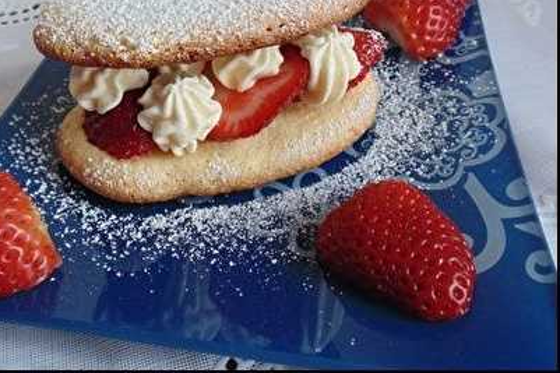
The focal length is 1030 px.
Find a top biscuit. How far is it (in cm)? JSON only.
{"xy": [204, 9], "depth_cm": 27.6}
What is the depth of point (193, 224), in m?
0.278
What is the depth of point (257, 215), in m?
0.278
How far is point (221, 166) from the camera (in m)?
0.288
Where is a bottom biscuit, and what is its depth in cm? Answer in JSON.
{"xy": [229, 158], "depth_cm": 28.9}
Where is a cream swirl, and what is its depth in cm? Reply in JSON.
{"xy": [179, 111], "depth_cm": 28.5}
